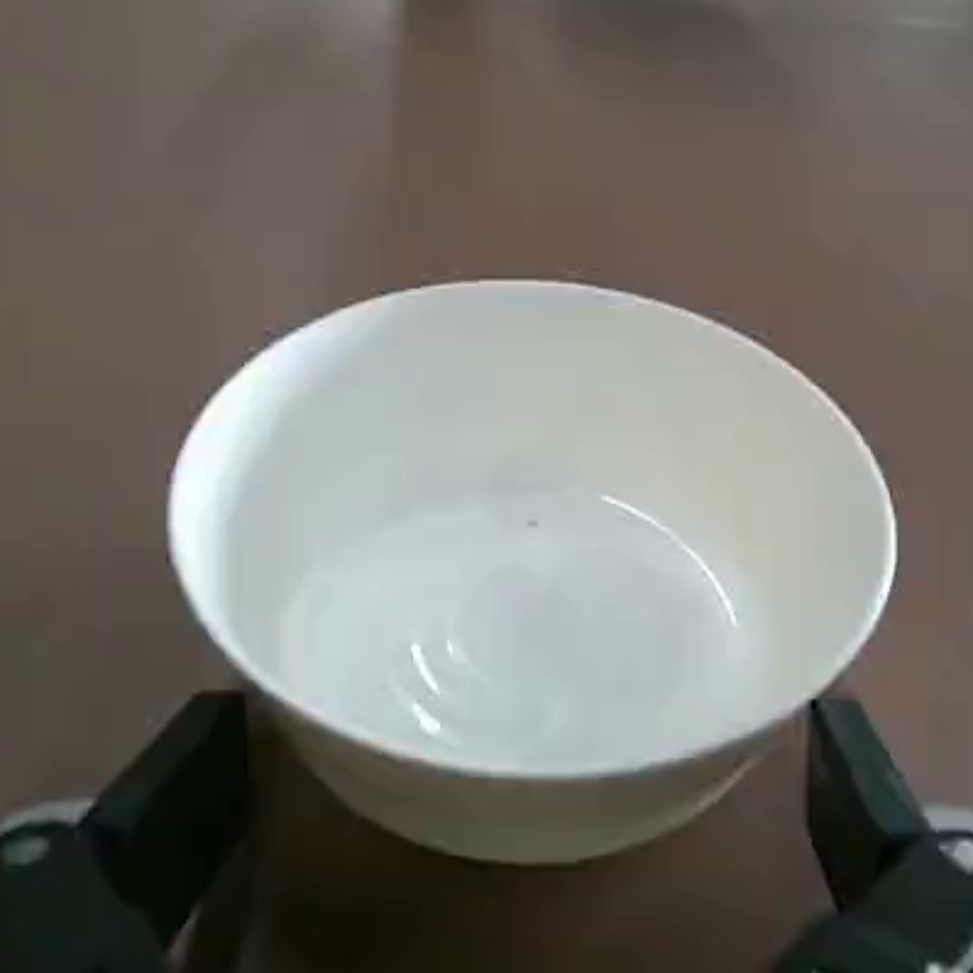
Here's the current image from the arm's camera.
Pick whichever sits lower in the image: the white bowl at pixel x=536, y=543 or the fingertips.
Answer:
In the image, the fingertips appear lower than the white bowl at pixel x=536, y=543.
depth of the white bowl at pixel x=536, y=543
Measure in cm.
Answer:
From where the picture was taken, the white bowl is about 19.3 cm away.
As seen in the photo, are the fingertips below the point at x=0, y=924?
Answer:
No.
